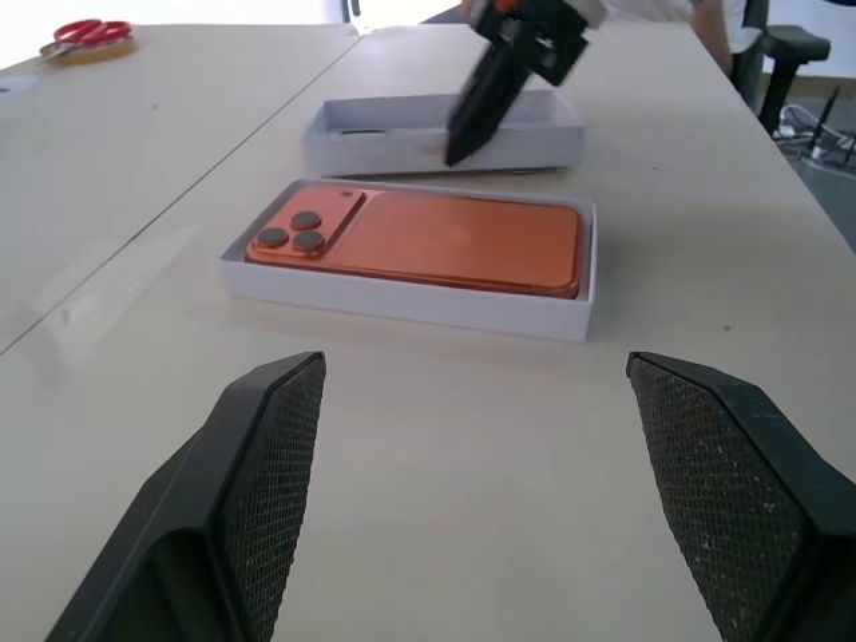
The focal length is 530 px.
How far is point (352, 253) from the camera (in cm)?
24.9
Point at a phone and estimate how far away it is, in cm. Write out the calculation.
Location: (399, 234)
Edge pixels: (268, 222), (580, 253)
Size in pixels = sqrt((580 - 268)^2 + (253 - 222)^2) = 314 px
Real size ≈ 15.7 cm
Distance = focal length * real size / size in pixels = 530 * 15.7 / 314 = 26.5 cm
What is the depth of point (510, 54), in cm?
28.2
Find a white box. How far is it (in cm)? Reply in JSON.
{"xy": [549, 317], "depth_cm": 22.5}
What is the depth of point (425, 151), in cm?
34.4
